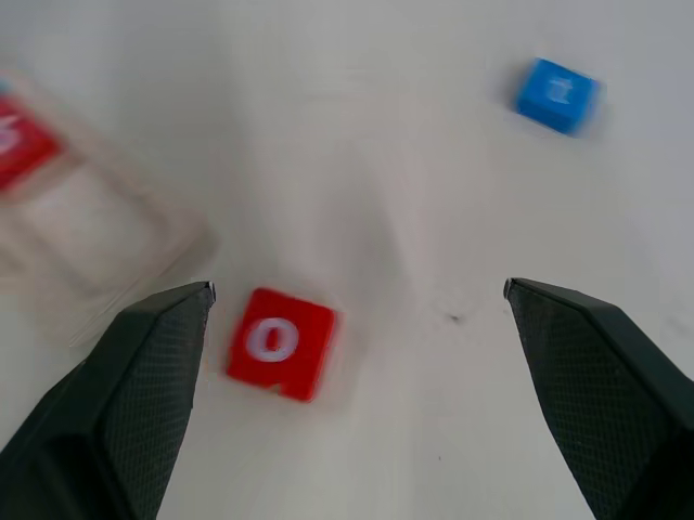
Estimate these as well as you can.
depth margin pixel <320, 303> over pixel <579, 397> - 8.9 centimetres
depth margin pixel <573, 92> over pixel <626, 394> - 14.4 centimetres
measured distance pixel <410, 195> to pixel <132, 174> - 11.8 centimetres
